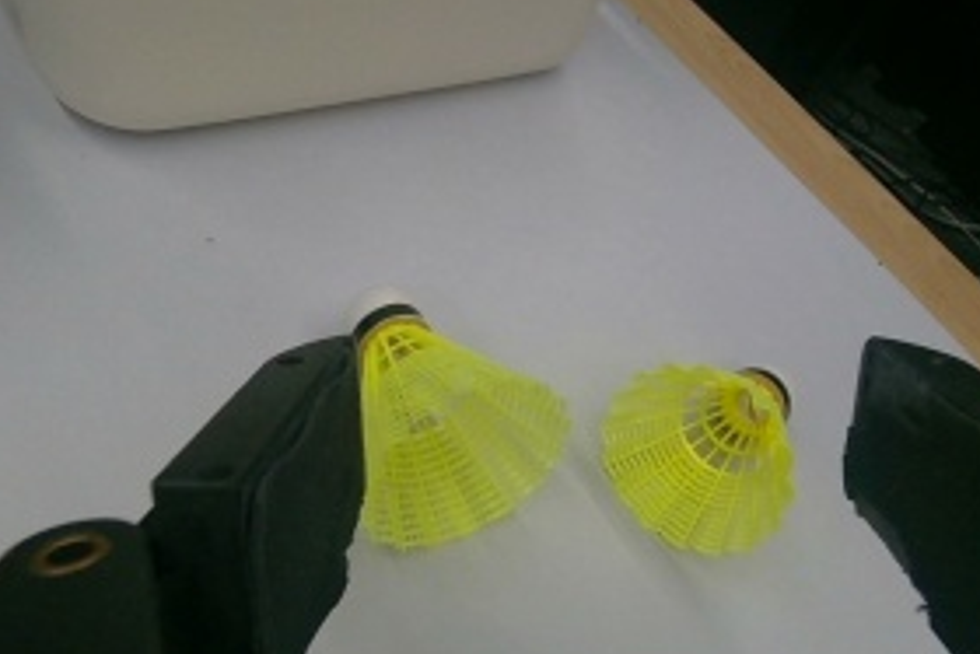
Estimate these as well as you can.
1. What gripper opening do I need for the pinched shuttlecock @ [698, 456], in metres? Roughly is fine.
0.06 metres.
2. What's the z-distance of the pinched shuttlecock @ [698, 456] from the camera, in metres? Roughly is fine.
0.26 metres.
